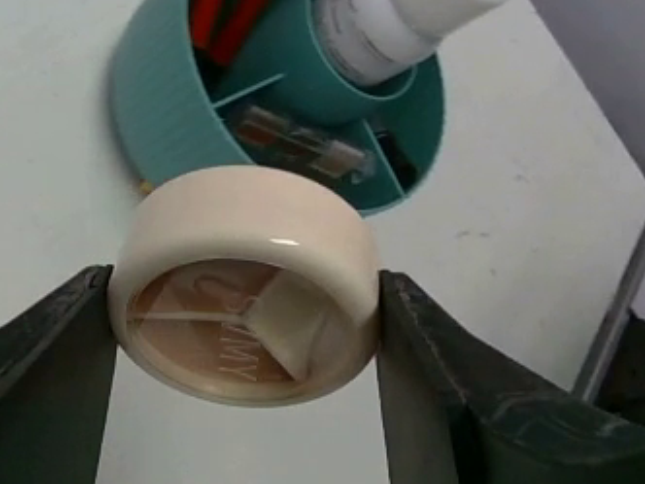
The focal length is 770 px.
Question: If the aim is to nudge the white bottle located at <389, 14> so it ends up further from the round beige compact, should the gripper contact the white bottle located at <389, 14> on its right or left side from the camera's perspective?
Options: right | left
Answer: left

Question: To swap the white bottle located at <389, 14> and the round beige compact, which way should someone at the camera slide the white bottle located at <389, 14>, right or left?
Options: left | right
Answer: left

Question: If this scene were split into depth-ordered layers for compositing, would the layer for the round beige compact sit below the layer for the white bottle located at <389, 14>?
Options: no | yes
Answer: no

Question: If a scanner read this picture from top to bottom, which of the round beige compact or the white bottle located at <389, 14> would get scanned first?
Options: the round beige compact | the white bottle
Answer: the white bottle

